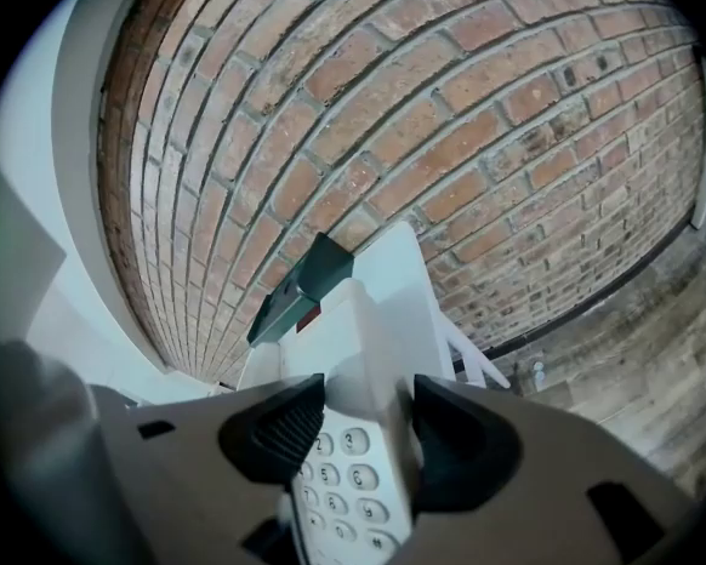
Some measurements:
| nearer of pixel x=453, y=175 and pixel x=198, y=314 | Pixel x=453, y=175 |
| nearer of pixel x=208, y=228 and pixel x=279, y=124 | Pixel x=279, y=124 |
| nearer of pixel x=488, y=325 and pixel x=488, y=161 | Pixel x=488, y=161 |
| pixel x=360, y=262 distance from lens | 31.4 cm |
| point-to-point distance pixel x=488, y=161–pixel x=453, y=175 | 6.1 cm |
